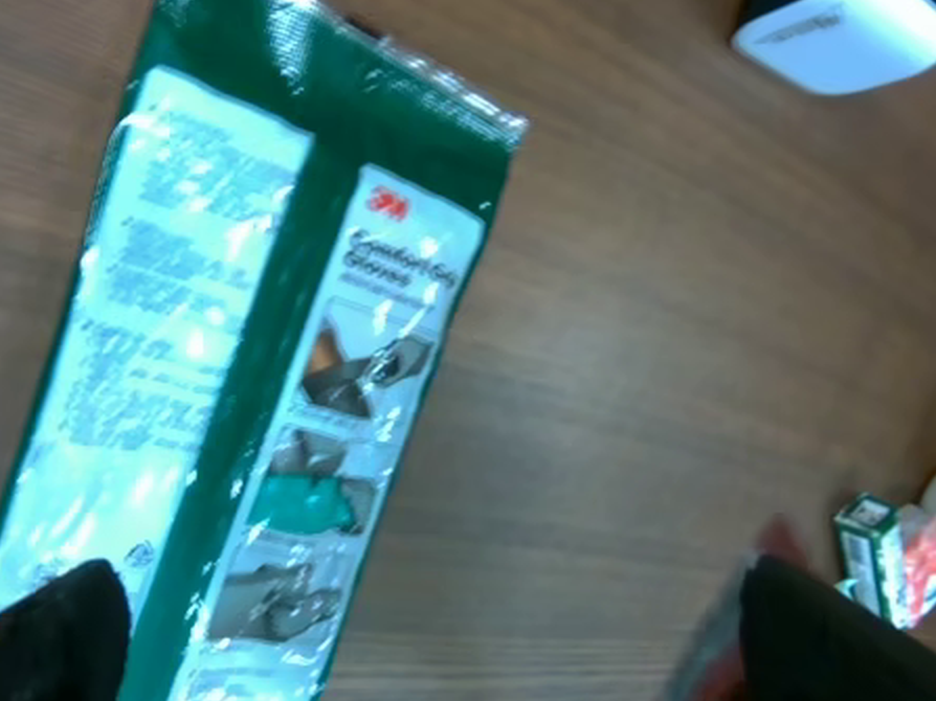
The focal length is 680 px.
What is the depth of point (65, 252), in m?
0.209
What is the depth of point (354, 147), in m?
0.230
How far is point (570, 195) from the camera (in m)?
0.295
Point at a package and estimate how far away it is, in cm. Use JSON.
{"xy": [308, 153], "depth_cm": 22.2}
